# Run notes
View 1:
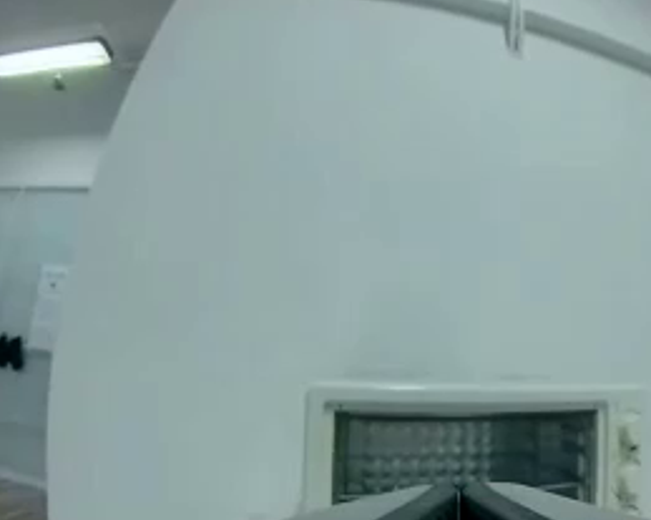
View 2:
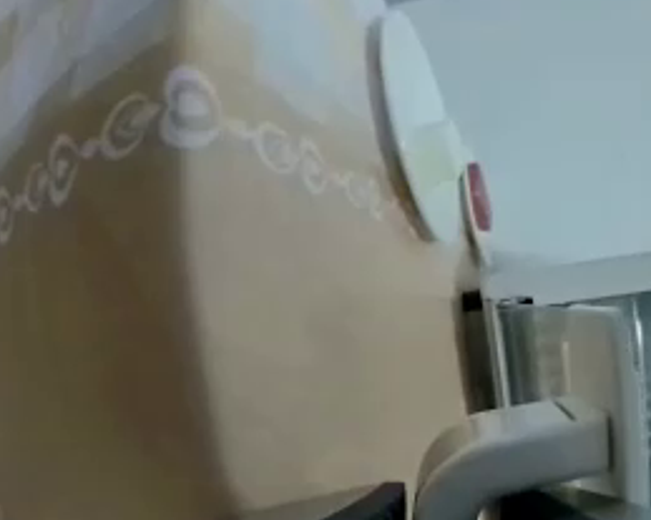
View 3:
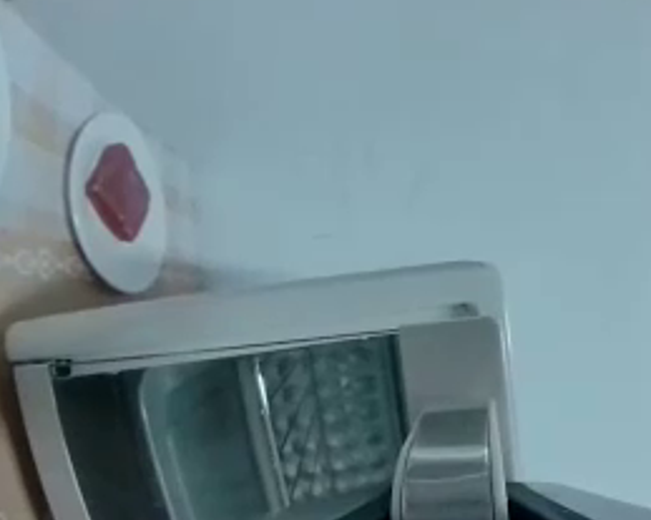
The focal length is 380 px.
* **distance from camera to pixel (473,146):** 534mm
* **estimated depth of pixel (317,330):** 170mm
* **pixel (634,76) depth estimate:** 534mm
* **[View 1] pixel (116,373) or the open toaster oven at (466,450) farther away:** Pixel (116,373)
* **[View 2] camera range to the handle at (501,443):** 68mm
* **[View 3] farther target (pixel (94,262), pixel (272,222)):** Pixel (272,222)
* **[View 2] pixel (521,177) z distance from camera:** 575mm
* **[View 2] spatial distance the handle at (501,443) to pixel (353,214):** 99mm
